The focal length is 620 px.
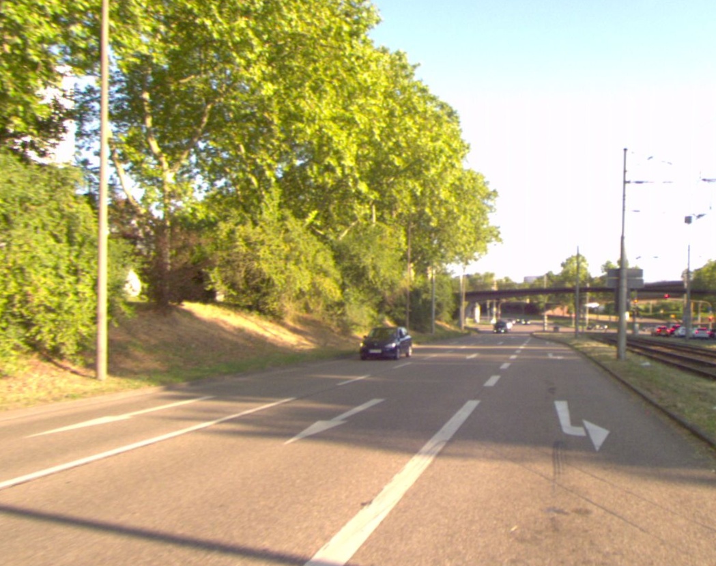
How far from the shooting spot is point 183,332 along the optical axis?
2518cm

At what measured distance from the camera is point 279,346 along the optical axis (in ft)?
95.5

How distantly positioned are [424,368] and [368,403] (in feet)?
31.0

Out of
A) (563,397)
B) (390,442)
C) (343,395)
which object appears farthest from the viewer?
(343,395)

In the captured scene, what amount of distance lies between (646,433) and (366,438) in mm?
4234

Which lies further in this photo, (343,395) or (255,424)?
(343,395)

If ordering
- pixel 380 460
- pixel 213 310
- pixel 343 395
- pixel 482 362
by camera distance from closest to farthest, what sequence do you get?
pixel 380 460 < pixel 343 395 < pixel 482 362 < pixel 213 310

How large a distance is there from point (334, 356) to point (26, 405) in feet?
53.6

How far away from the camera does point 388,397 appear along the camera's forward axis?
46.8 feet

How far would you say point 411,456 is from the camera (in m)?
7.85

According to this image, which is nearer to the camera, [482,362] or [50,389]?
[50,389]

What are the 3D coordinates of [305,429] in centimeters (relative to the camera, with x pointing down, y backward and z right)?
(239, -1021, -72)

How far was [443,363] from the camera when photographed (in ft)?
80.9

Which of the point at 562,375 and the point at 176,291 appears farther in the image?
the point at 176,291

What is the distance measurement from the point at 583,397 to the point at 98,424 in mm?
9603

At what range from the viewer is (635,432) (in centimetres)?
881

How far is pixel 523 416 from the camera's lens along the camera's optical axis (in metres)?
10.7

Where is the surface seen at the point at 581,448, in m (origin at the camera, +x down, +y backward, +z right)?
(2.23, -7.84, 3.07)

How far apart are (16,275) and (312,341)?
773 inches

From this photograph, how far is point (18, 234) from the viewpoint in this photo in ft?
51.6

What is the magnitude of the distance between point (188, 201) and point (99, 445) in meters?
17.6

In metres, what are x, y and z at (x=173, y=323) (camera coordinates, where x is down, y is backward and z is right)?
(1.66, -25.53, -6.67)

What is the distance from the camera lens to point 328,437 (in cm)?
940
